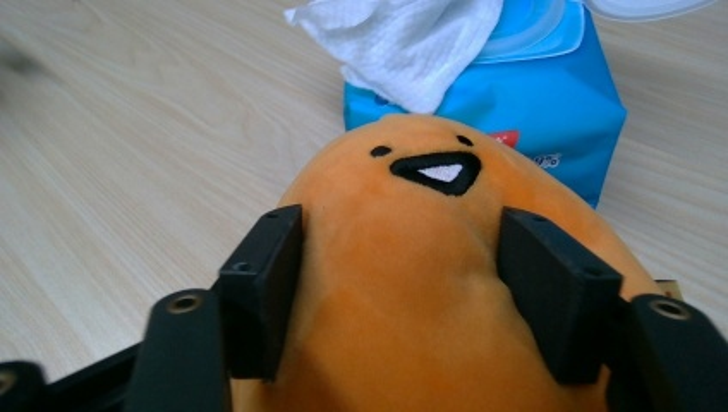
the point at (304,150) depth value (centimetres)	22.6
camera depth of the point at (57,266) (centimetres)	18.8
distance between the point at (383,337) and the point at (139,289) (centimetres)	15.2
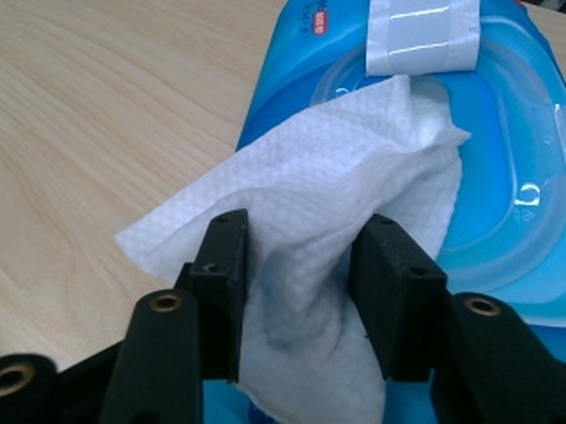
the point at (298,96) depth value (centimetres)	14.3
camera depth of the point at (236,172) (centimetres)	12.8
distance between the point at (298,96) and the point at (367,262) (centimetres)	7.8
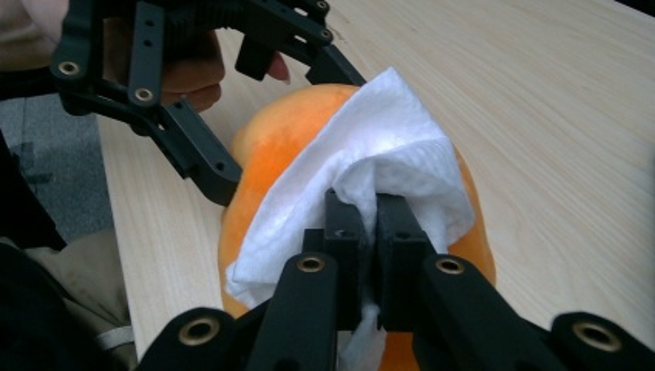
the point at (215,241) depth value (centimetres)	22.9
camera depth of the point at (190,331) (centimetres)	5.6
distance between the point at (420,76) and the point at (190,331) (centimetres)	32.9
